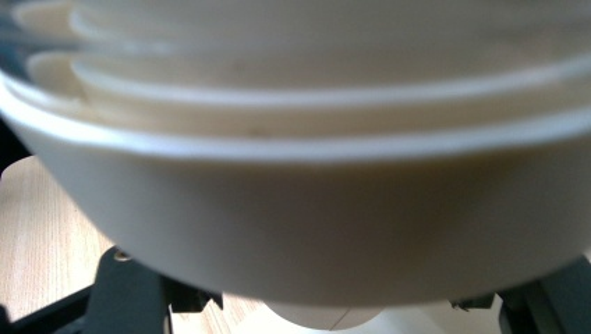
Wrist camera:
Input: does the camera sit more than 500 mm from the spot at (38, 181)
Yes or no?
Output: no
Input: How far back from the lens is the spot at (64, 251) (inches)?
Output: It's 9.9 in away.
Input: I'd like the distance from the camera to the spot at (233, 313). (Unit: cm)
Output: 20.0 cm or so.
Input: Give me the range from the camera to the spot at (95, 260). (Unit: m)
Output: The camera is 0.241 m from the spot at (95, 260).
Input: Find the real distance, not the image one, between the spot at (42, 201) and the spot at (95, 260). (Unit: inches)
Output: About 4.8 in, straight-line.
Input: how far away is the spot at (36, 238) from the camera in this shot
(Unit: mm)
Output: Estimated at 264 mm.
